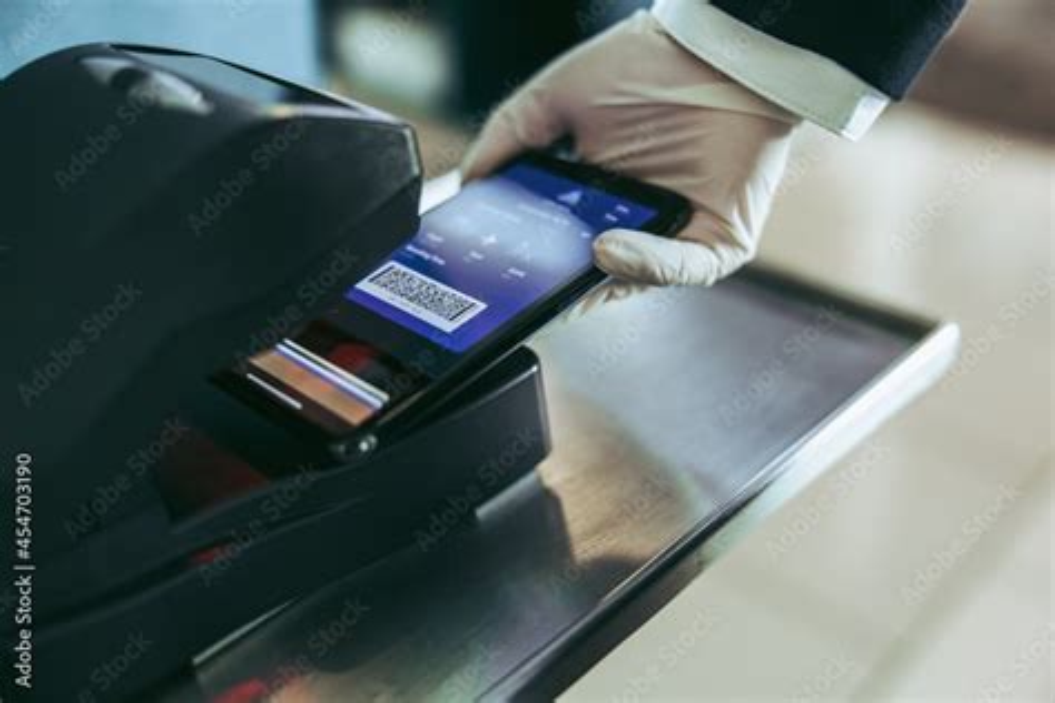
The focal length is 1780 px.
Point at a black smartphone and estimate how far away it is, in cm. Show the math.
Pixel: (450, 296)
Edge pixels: (272, 417), (637, 181)
Size in the image = √((637 - 272)² + (417 - 181)²) = 435 px
Physical size ≈ 13.0 cm
Distance from the camera = focal length · physical size / size in the image = 1780 · 13.0 / 435 = 53.2 cm
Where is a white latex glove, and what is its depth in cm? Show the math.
Pixel: (655, 145)
Edge pixels: (539, 74), (762, 216)
Size in the image = √((762 - 539)² + (216 - 74)²) = 264 px
Physical size ≈ 9.1 cm
Distance from the camera = focal length · physical size / size in the image = 1780 · 9.1 / 264 = 61.4 cm
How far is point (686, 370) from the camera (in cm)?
60.1
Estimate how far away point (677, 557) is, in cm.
51.9
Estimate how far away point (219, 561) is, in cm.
47.5
